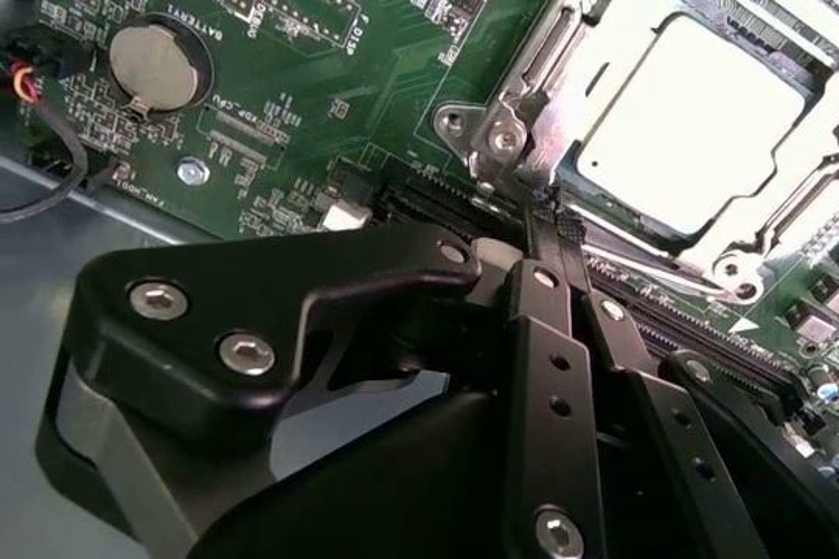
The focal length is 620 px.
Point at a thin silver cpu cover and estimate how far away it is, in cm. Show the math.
Position in the image: (685, 142)
Endpoints: (641, 213), (750, 54)
Apparent size = √((750 - 641)² + (213 - 54)²) = 193 px
Real size ≈ 4.3 cm
Depth = focal length · real size / apparent size = 620 · 4.3 / 193 = 13.8 cm
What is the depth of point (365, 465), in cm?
7.1
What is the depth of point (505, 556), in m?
0.061
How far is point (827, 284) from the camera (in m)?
0.169
